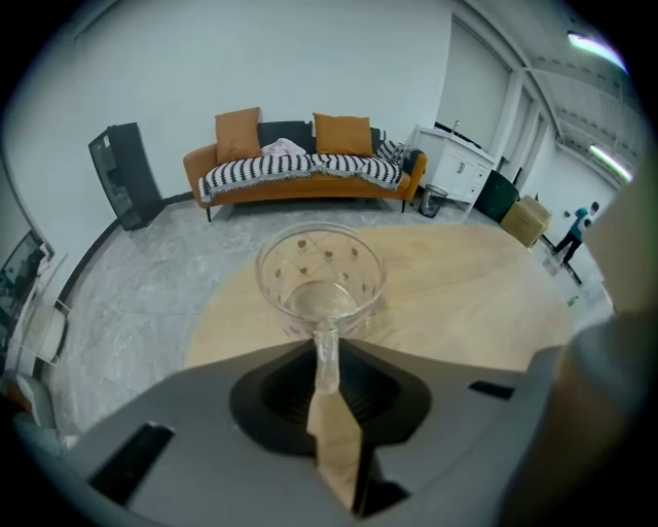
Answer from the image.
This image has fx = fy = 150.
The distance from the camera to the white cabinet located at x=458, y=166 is 45.7in.
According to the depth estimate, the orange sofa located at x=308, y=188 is 38.3in from the camera.
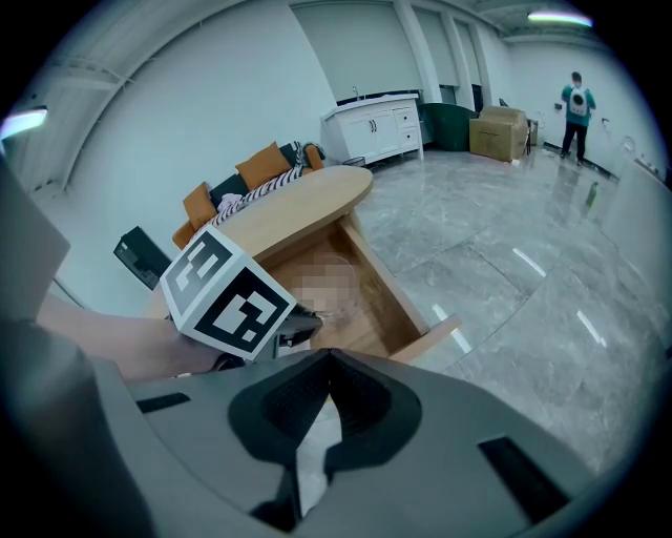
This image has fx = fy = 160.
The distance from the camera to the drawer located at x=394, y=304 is 9.2in.
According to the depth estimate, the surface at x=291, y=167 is 61.3in from the camera.
